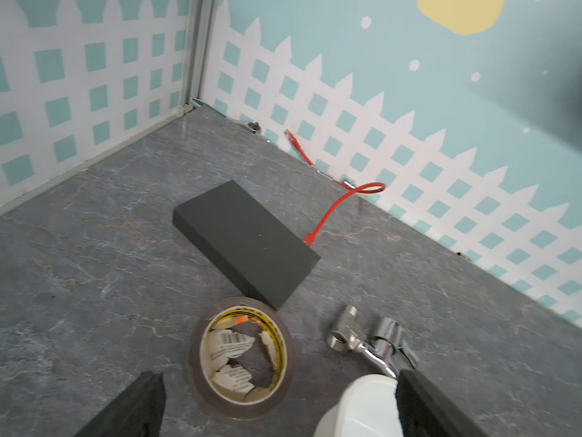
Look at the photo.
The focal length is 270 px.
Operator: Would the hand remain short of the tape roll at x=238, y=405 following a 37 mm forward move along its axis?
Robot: Yes
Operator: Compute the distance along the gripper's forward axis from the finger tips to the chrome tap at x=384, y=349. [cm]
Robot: Estimated 14.9 cm.
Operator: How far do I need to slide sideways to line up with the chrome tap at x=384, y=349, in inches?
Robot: Approximately 4.6 in right.
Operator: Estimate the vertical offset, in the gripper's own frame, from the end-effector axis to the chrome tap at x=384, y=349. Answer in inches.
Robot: The gripper should go 5.9 in down.
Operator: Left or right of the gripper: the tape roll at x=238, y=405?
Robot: left
